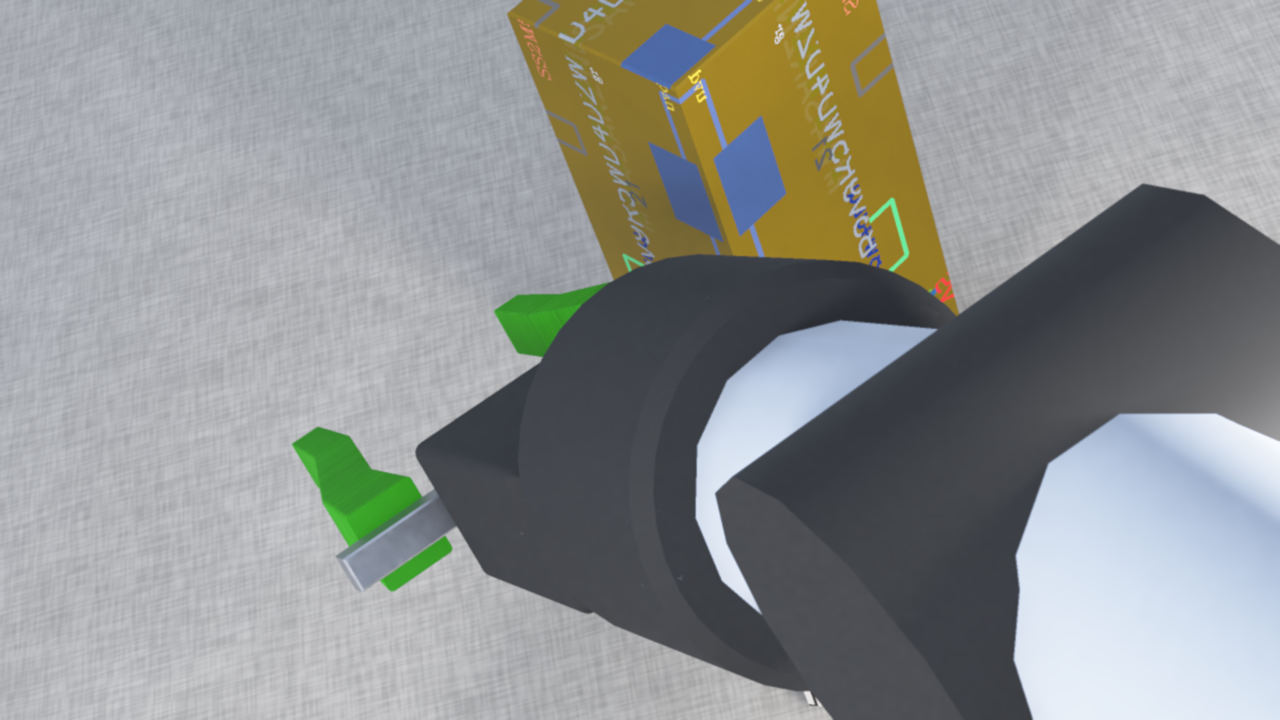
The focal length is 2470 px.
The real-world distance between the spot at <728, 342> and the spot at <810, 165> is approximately 28 centimetres.
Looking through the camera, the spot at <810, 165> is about 68 centimetres away.
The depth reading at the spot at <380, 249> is 92 centimetres.
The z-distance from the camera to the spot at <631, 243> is 72 centimetres.
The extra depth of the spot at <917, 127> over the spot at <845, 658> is 54 centimetres.
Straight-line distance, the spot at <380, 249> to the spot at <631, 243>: 22 centimetres.
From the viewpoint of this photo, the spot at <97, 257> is 96 centimetres away.
